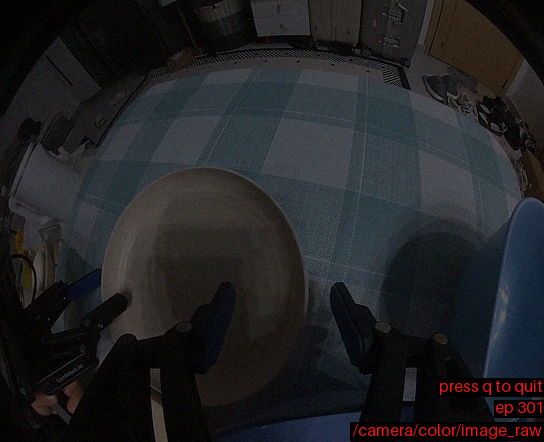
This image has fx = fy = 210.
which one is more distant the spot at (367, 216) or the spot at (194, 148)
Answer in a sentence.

The spot at (194, 148) sits farther back.

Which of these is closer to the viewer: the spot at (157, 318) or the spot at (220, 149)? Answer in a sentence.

That's the spot at (157, 318).

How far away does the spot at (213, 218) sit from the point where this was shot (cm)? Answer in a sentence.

That's 17.8 cm.

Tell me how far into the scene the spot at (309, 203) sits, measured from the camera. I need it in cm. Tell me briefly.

Looks like 18.0 cm.

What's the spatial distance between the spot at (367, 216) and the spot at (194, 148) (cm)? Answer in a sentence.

That's roughly 20.2 cm.

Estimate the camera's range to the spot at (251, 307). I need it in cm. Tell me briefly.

15.9 cm or so.

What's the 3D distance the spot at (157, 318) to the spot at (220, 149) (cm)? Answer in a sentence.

My estimate is 18.8 cm.

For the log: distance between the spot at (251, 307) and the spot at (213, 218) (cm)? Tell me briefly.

Roughly 8.4 cm in a straight line.

